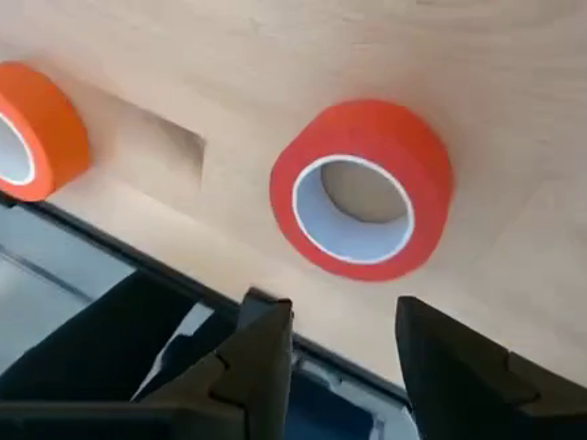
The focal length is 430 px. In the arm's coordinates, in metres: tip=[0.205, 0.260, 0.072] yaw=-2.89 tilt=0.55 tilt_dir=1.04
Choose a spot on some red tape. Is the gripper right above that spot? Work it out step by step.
Red tape: pixel (359, 188)
Where the gripper would land: (407, 172)
Error right in the picture ≈ -0.016 m
Error up in the picture ≈ -0.011 m
Picture right, in the arm's axes = (cos(yaw), sin(yaw)) = (cos(-2.89), sin(-2.89)) = (-0.969, -0.249)
Picture up, in the arm's axes = (-sin(yaw), cos(yaw)) = (0.249, -0.969)
Move = error right · picture right + error up · picture up = -0.016 · (-0.969, -0.249) + (-0.011) · (0.249, -0.969) = (0.013, 0.015) m
Goal = tip + move = (0.205, 0.260) + (0.013, 0.015) = (0.218, 0.275) m
Length of the move = √(0.013² + 0.015²) = 0.01985 m
Lined up (within 0.02 m)? 0.01985 < 0.02, so yes
